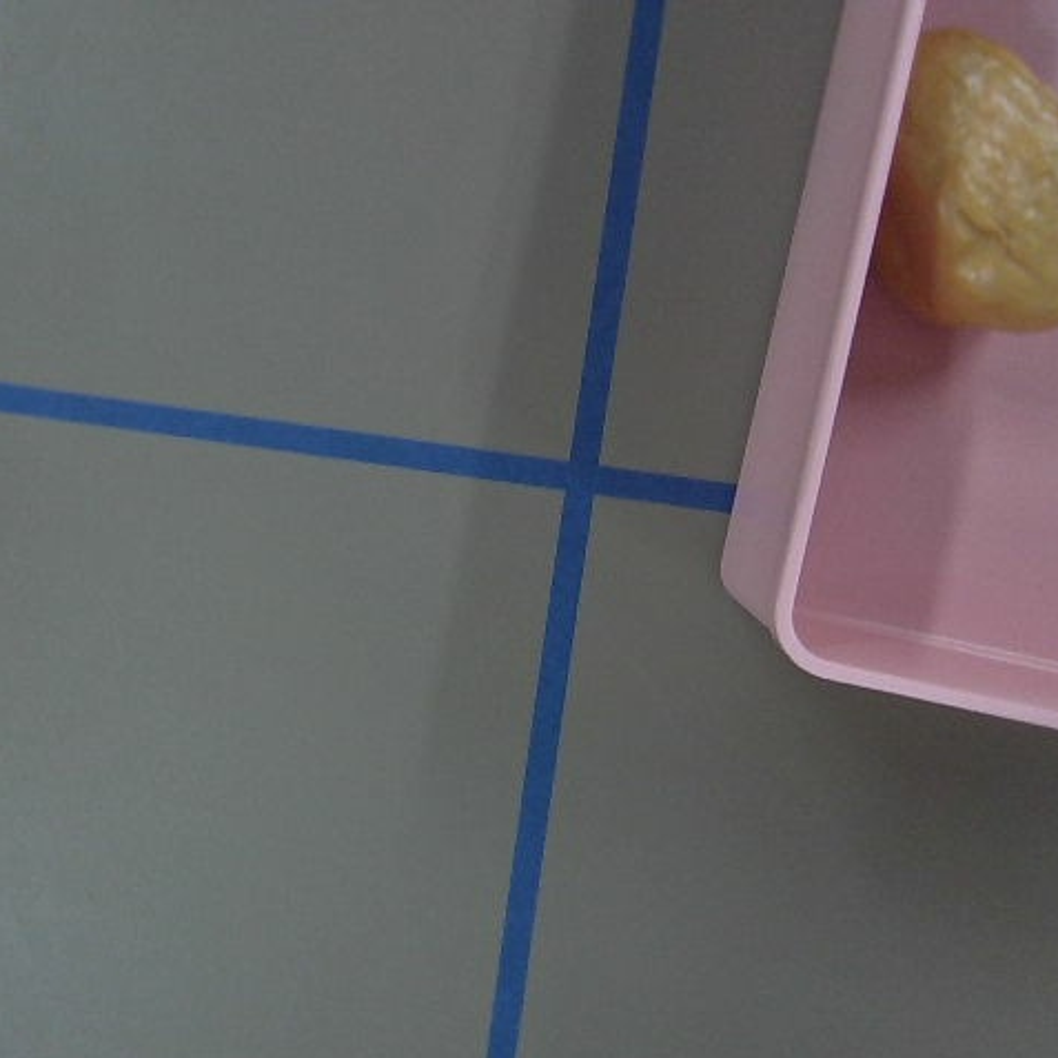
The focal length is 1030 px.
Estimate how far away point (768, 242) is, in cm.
34.5
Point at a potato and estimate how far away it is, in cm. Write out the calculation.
Position in the image: (992, 191)
Opposite edges: (982, 329), (1031, 74)
Apparent size = √((1031 − 982)² + (329 − 74)²) = 260 px
Physical size ≈ 7.1 cm
Depth = focal length × physical size ÷ apparent size = 1030 × 7.1 ÷ 260 = 28.1 cm
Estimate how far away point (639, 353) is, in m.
0.35
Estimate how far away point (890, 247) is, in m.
0.31
